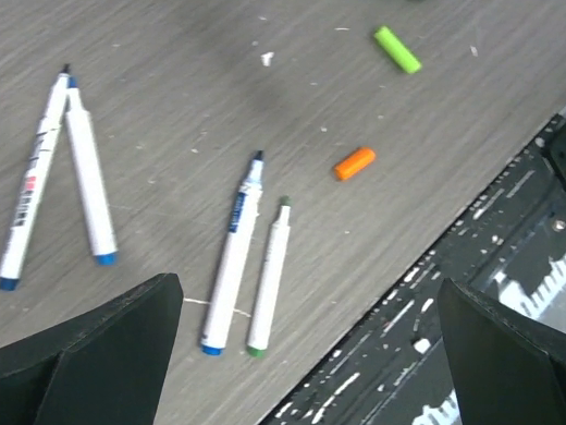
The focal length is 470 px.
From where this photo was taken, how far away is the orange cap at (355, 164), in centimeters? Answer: 34.3 cm
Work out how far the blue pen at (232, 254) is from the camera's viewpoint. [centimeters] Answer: 31.2 cm
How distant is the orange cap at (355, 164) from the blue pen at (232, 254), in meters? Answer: 0.111 m
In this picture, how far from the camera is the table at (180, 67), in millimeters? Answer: 312 mm
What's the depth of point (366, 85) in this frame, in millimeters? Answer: 357 mm
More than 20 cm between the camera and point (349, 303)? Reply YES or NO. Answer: YES
